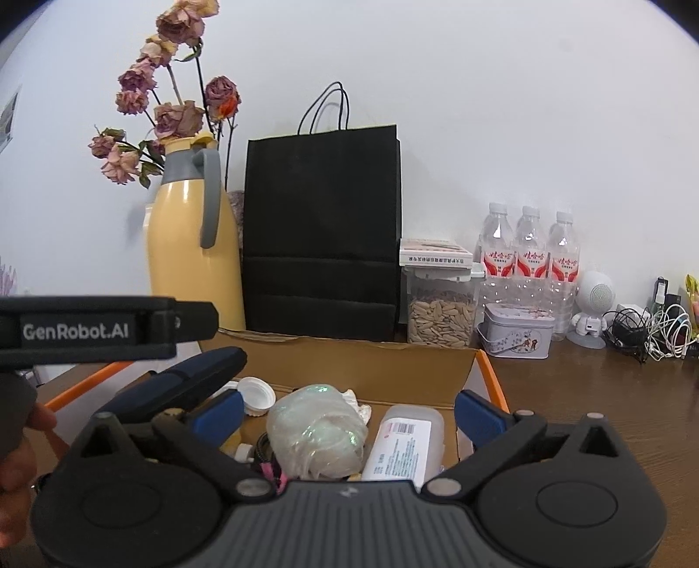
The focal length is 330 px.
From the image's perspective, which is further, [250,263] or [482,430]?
[250,263]

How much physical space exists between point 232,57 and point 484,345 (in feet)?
2.537

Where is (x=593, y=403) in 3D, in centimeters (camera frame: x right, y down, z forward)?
(29.6, 10.7, 30.5)

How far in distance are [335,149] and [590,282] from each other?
479mm

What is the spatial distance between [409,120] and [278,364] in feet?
1.527

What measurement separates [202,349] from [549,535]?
38.9 centimetres

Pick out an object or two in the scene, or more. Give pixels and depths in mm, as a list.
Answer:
- white cap (258,393): 310 mm
- white labelled bottle (404,441): 175 mm

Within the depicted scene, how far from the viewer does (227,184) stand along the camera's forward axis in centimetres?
60.1

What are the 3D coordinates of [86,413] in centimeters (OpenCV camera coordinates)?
(-22.5, 8.3, 19.9)

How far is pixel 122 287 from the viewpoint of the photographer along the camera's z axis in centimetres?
74.9

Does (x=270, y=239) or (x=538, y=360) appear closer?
(x=538, y=360)

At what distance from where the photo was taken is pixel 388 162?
0.417 m

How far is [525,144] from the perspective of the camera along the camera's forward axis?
462 mm

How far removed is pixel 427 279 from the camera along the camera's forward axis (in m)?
0.444

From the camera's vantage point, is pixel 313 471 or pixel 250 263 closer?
pixel 313 471

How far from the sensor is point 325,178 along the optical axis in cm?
45.8

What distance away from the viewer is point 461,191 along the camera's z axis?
518mm

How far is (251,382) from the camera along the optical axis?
0.317 metres
